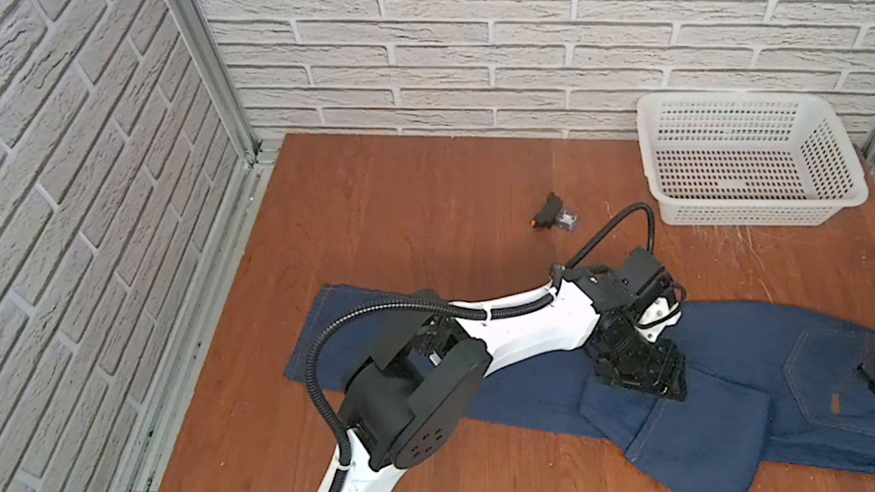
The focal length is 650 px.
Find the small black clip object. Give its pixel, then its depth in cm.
(551, 214), 112.1 cm
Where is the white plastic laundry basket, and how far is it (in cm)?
(707, 158), 123.4 cm
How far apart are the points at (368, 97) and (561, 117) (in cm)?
35.9
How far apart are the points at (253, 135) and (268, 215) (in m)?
0.21
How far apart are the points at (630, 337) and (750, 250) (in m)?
0.40
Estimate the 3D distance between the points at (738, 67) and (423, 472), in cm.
84.3
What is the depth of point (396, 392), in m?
0.55
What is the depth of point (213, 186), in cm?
116.1
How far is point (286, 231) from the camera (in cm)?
111.7
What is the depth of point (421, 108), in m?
1.21
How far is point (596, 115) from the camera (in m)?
1.23
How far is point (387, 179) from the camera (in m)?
1.20
